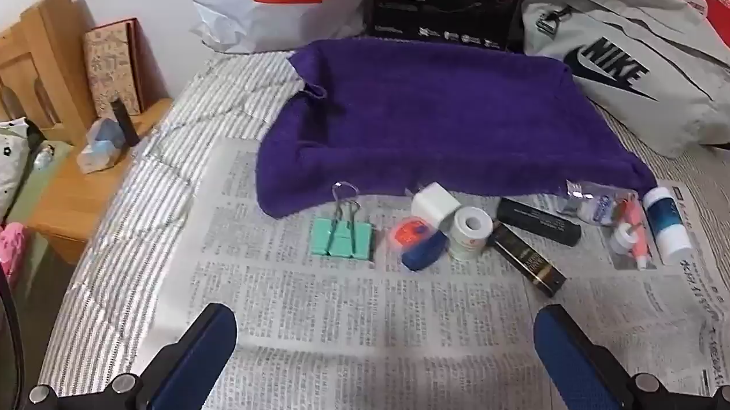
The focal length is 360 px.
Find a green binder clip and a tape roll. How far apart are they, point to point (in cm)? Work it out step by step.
Green binder clip: pixel (341, 238), depth ≈ 25.8 cm
Tape roll: pixel (473, 225), depth ≈ 25.5 cm
Difference in the image plane ≈ 9.7 cm
Depth difference = 25.8 - 25.5 = 0.3 cm
Straight-line distance = √(difference in the image plane² + depth difference²) = √(9.7² + 0.3²) = 9.7 cm
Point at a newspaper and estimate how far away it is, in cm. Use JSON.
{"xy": [383, 407], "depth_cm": 18.0}
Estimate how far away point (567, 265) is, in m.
0.264
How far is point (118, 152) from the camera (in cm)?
52.3
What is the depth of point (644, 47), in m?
0.341
